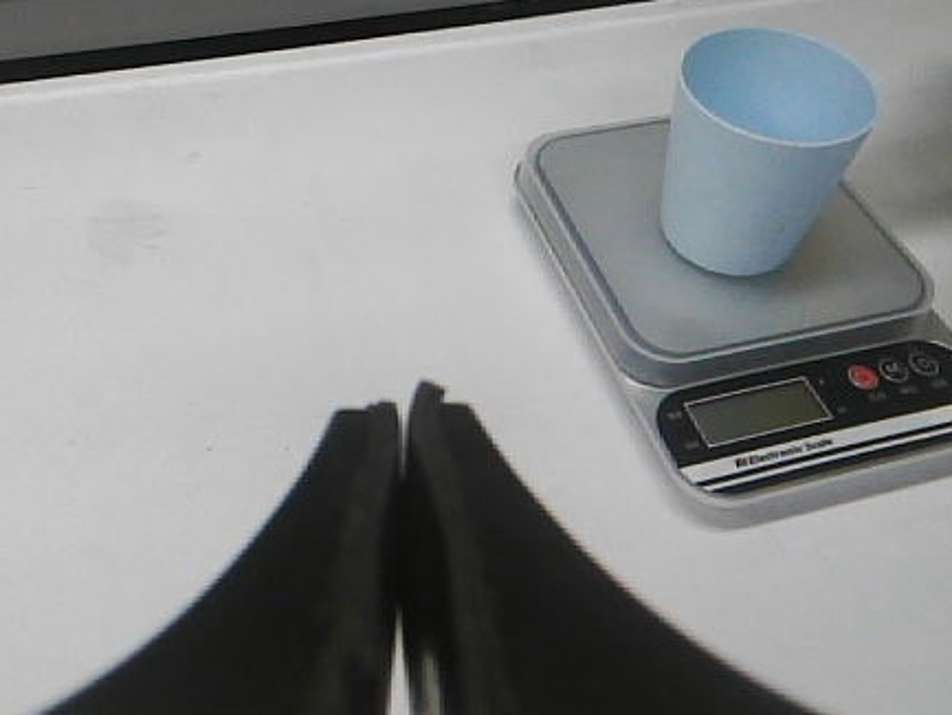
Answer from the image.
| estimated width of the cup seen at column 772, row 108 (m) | 0.07 |
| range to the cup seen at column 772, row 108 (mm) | 458 |
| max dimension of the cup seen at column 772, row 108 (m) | 0.10 |
